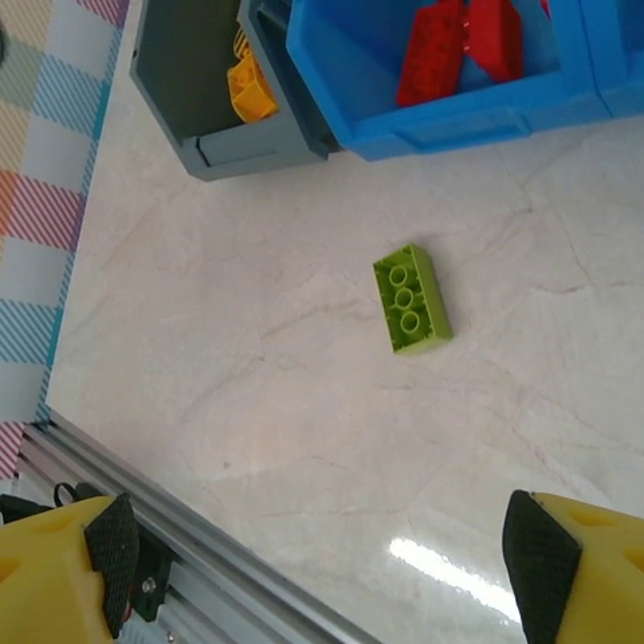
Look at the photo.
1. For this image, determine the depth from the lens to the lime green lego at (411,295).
Approximately 33 centimetres
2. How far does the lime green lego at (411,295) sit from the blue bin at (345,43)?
Approximately 17 centimetres
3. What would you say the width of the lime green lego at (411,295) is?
Approximately 4 centimetres
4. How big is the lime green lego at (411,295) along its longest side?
Approximately 7 centimetres
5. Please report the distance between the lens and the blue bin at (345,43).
Approximately 33 centimetres
